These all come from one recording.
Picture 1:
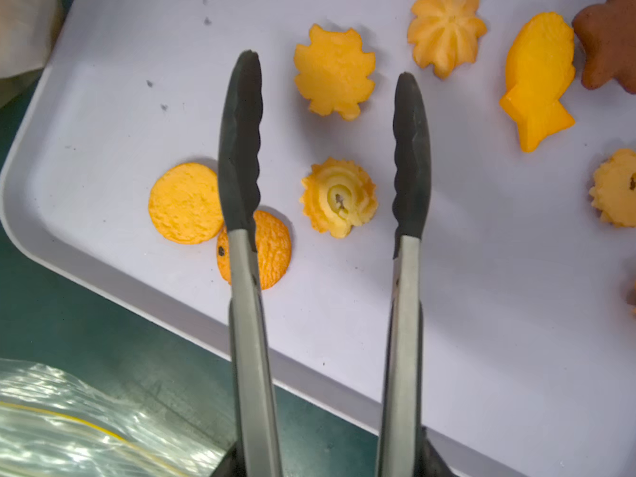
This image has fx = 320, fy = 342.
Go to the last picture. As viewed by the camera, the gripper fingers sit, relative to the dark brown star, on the left.
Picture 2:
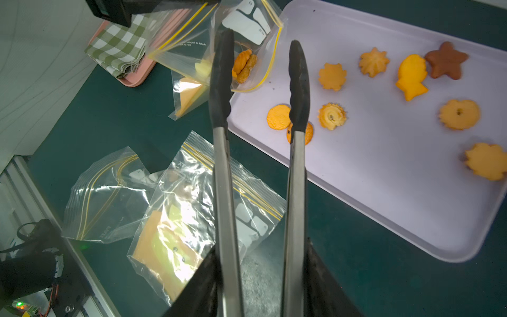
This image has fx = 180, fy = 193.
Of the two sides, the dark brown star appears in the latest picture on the right.
